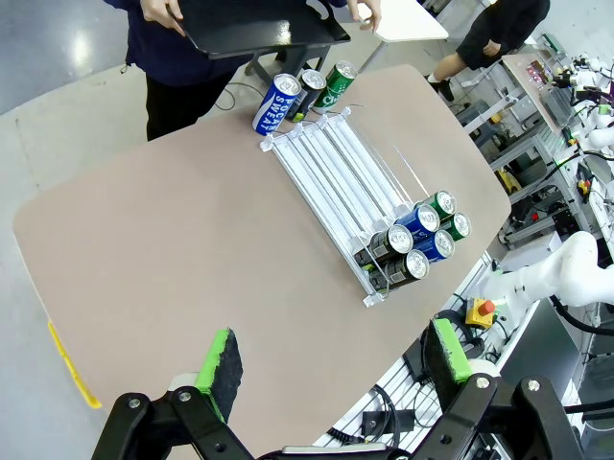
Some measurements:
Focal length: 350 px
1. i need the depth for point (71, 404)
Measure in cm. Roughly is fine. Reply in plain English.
Approximately 101 centimeters.
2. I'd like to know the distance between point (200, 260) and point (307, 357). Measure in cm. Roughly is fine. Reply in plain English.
They're about 24 centimeters apart.
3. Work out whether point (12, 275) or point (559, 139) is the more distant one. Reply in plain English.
I'd go with point (559, 139).
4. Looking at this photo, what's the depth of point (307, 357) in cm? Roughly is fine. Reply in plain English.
Close to 56 centimeters.
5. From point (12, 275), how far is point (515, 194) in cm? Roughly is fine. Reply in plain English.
Around 296 centimeters, point to point.
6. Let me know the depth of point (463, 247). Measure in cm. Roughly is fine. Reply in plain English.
The camera is 83 centimeters from point (463, 247).
